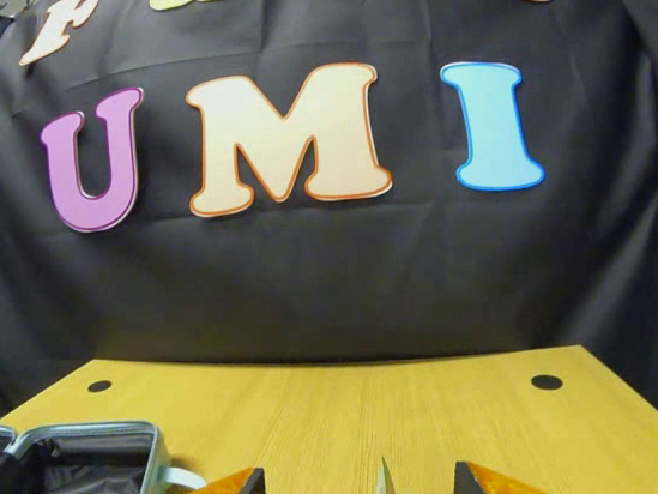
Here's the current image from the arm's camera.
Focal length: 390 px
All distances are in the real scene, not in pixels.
distance from the spot at <597, 83> to the spot at <410, 34>	434 mm.
depth reading for the spot at <460, 271>	700 mm.
the spot at <314, 85> depth (from camera)	705 mm.
nearer the camera, the spot at <174, 453> or the spot at <555, 102>	The spot at <174, 453>.
the spot at <597, 83> depth value	642 mm.
the spot at <410, 34> depth from viewpoint	692 mm.
